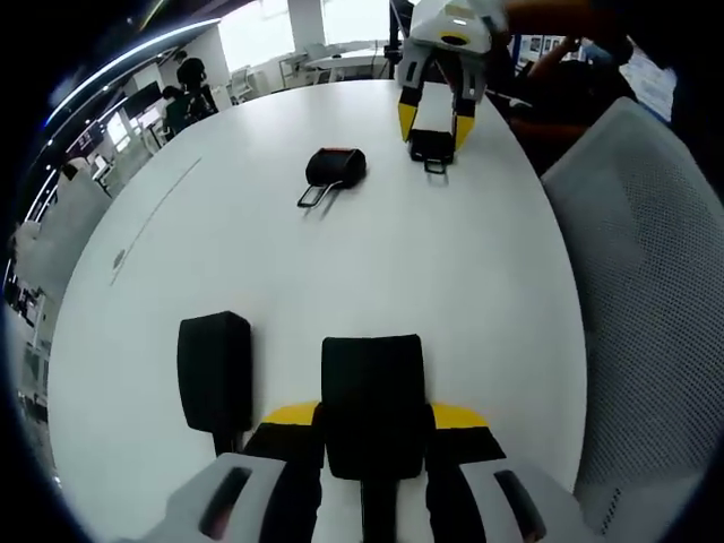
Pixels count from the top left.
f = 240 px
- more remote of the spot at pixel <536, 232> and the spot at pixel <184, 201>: the spot at pixel <184, 201>
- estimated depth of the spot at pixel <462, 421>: 8 cm
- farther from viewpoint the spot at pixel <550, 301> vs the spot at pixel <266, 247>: the spot at pixel <266, 247>
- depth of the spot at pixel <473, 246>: 17 cm
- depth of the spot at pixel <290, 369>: 14 cm
